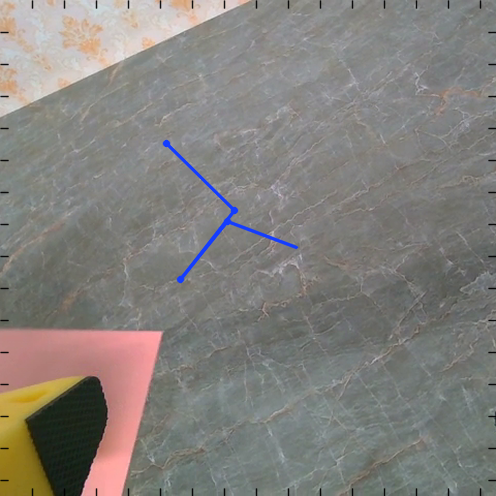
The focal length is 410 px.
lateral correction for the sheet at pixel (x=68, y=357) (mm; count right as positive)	-186
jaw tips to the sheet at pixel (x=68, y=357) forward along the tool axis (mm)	181
